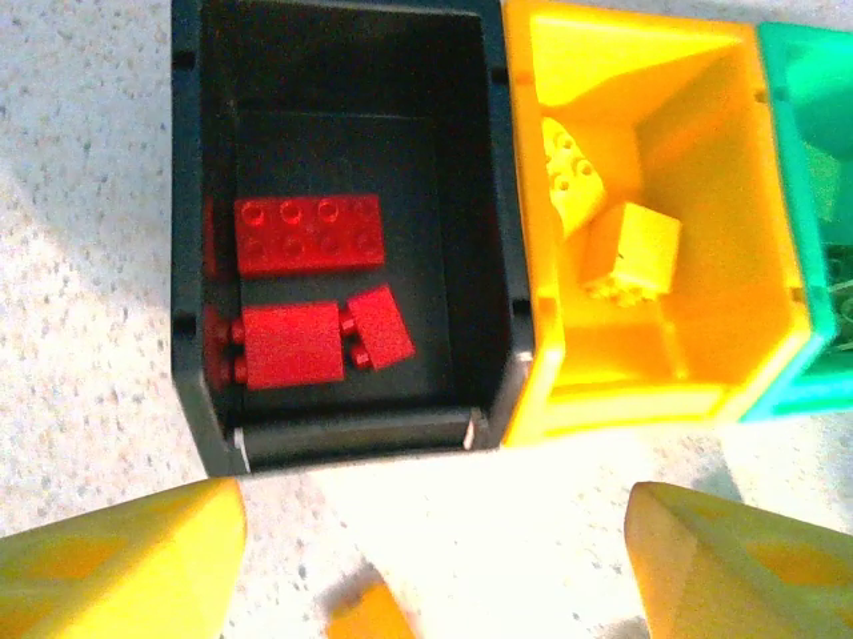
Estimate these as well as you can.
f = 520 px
Question: In a list sorted by decreasing x-coordinate, would an object exactly at the image centre come before or after the red lego at column 288, row 236?
A) after
B) before
Answer: B)

Question: If the small yellow brick at column 632, row 242 rolls and bumps the red lego at column 288, row 236, does the red lego at column 288, row 236 get pushed right or left as the camera sees it?
A) right
B) left
Answer: B)

